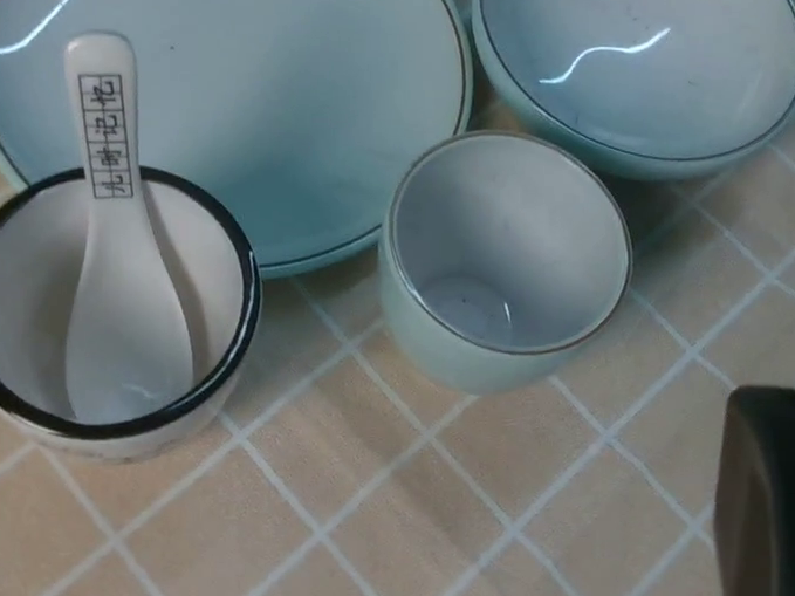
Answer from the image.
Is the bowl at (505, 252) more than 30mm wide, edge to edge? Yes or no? yes
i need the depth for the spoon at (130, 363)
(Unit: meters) 0.324m
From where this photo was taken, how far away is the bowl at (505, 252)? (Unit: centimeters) 36.4cm
